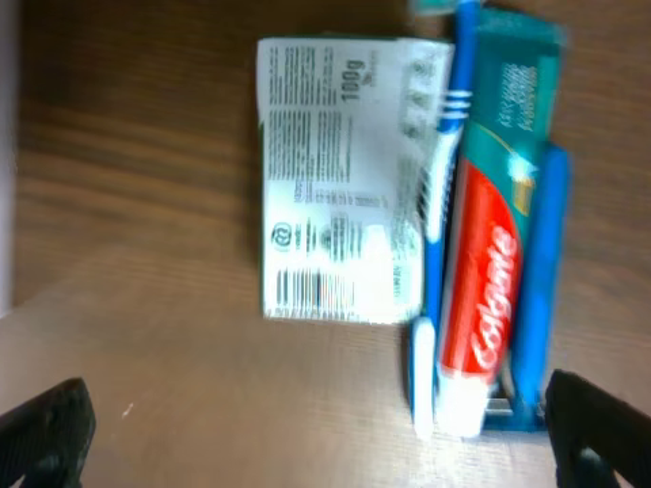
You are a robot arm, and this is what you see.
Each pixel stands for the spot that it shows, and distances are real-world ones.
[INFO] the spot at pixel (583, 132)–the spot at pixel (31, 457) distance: 18.8 cm.
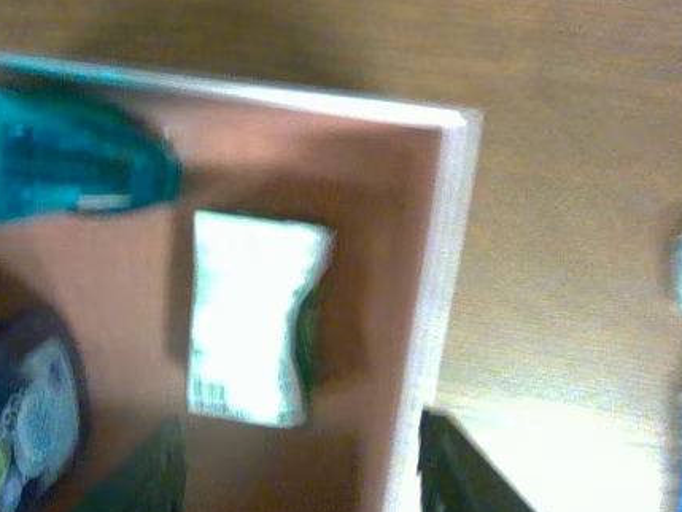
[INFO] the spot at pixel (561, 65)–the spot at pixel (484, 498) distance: 22.6 cm.
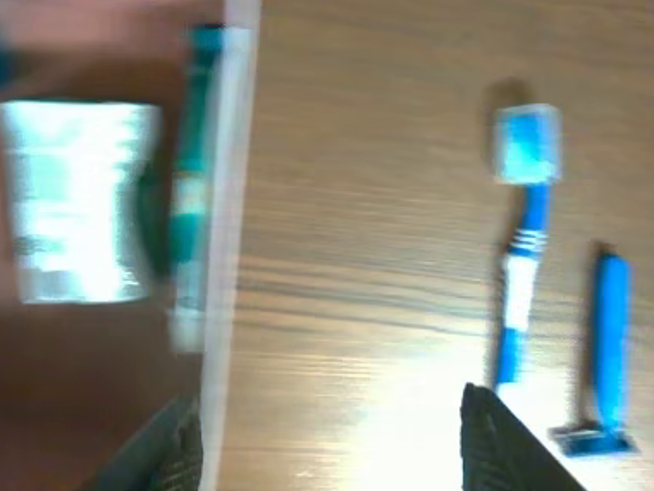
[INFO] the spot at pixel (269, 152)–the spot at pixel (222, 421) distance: 14.1 cm.
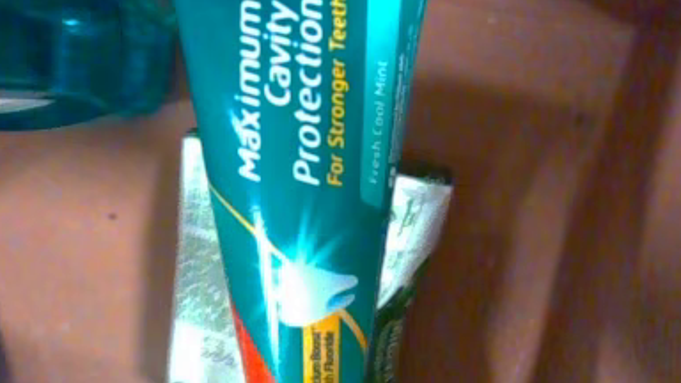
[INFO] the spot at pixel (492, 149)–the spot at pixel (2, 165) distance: 13.5 cm.
